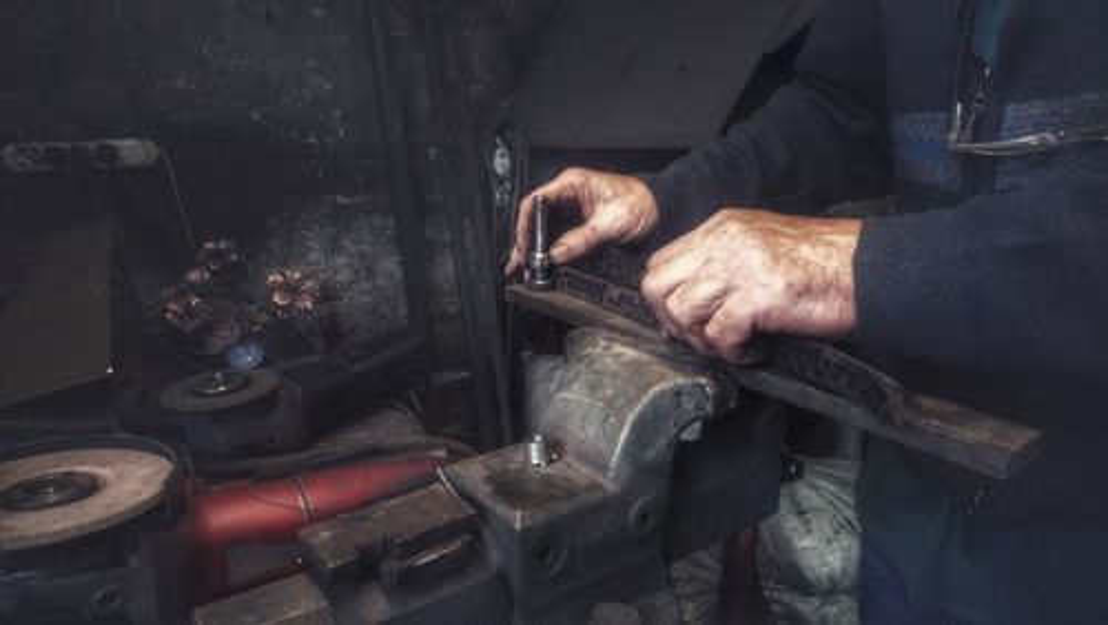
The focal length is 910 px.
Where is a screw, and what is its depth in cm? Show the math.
Location: (539, 247)
Opposite edges: (539, 196), (541, 289)
Size in pixels = √((541 − 539)² + (289 − 196)²) = 93 px
Actual size ≈ 6.8 cm
Distance = focal length × actual size / size in pixels = 910 × 6.8 / 93 = 66.5 cm
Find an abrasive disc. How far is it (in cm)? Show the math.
Location: (220, 391)
Opposite edges: (158, 400), (280, 382)
Size in pixels = √((280 − 158)² + (400 − 382)²) = 123 px
Actual size ≈ 12.4 cm
Distance = focal length × actual size / size in pixels = 910 × 12.4 / 123 = 91.7 cm
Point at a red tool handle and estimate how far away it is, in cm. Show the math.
Location: (282, 513)
Opposite edges: (185, 548), (442, 459)
Size in pixels = √((442 − 185)² + (548 − 459)²) = 272 px
Actual size ≈ 21.2 cm
Distance = focal length × actual size / size in pixels = 910 × 21.2 / 272 = 70.9 cm
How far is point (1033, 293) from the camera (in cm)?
44.6
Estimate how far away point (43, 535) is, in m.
0.587
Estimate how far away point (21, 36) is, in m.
1.182
